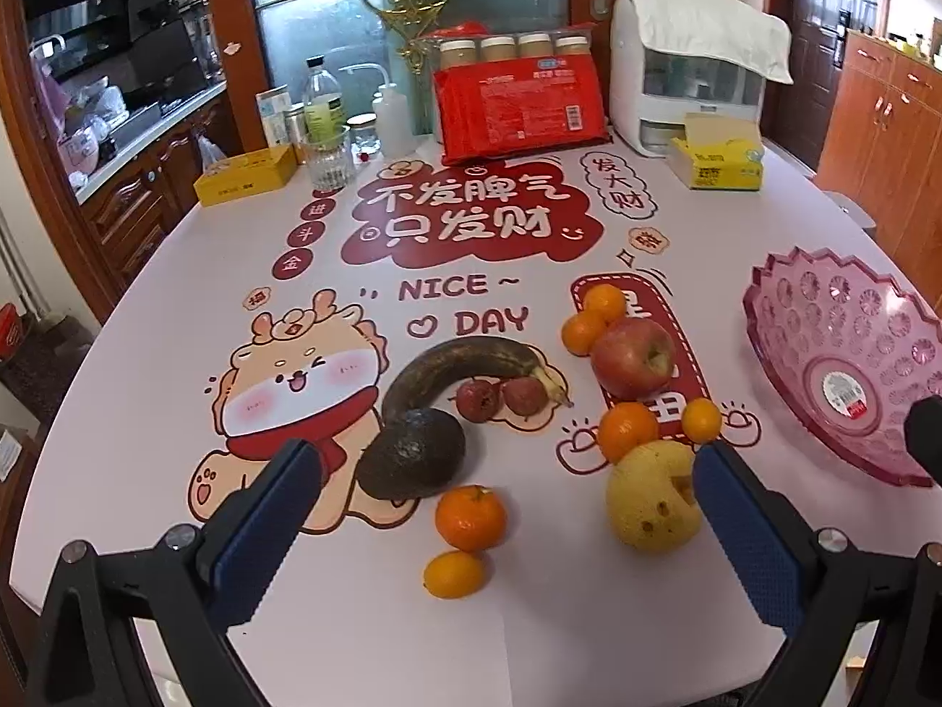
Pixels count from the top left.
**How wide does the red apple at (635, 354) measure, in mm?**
64 millimeters

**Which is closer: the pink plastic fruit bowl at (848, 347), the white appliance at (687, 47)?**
the pink plastic fruit bowl

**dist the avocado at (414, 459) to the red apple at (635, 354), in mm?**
172 millimeters

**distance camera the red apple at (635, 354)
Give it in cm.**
31.5 centimeters

